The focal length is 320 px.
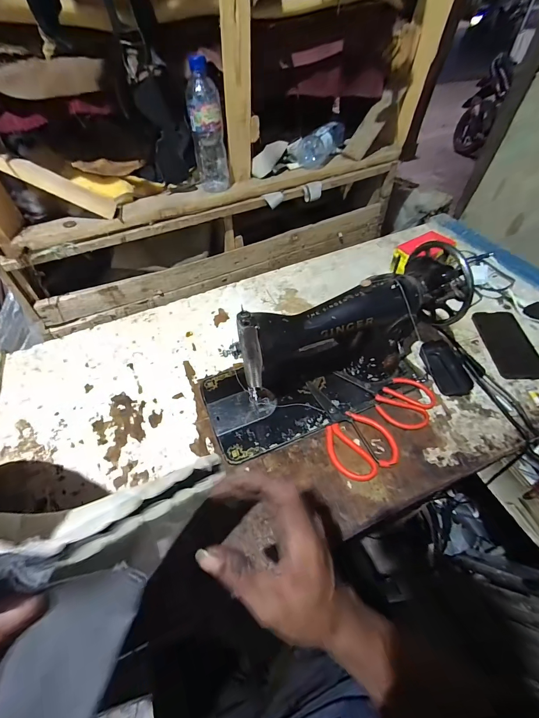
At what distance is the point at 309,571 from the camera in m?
0.236

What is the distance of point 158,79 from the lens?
597 millimetres

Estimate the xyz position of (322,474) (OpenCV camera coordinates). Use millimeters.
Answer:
(79, 171, 480)

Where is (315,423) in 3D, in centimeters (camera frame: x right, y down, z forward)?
(7.7, 10.7, 53.8)

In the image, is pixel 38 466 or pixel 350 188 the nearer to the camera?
pixel 38 466

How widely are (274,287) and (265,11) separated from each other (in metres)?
0.501

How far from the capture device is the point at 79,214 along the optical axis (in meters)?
0.673

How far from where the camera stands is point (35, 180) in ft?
1.958

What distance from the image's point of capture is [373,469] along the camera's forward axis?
0.478m

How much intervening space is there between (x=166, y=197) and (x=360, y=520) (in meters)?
0.720

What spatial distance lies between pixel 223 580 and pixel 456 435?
0.435 metres

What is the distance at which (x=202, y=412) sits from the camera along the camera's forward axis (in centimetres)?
55.6

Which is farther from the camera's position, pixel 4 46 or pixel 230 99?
pixel 230 99

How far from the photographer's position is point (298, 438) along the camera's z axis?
1.715ft

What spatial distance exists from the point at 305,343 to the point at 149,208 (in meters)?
0.493

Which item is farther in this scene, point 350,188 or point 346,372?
point 350,188

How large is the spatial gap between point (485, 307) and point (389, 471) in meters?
0.464

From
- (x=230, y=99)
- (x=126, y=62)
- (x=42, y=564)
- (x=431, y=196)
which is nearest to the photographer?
(x=42, y=564)

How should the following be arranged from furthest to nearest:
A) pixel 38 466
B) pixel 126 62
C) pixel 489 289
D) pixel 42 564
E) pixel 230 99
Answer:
pixel 489 289
pixel 230 99
pixel 126 62
pixel 38 466
pixel 42 564

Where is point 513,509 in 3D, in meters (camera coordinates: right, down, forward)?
(0.424, 0.263, 0.563)

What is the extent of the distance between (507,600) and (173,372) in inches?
31.12

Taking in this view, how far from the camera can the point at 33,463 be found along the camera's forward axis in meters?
0.510

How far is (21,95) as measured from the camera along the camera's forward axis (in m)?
0.535
